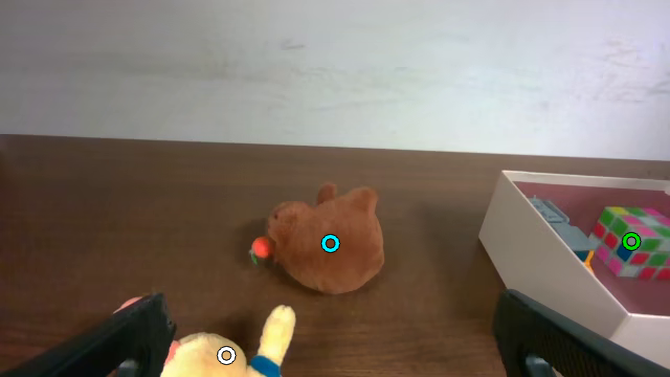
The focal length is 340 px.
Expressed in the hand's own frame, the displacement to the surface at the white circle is 65 mm left, 108 mm down and 68 mm forward.
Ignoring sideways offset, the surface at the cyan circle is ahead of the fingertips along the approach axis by 175 mm.
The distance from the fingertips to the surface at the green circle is 398 mm.
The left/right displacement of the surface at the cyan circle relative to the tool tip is 5 mm left.
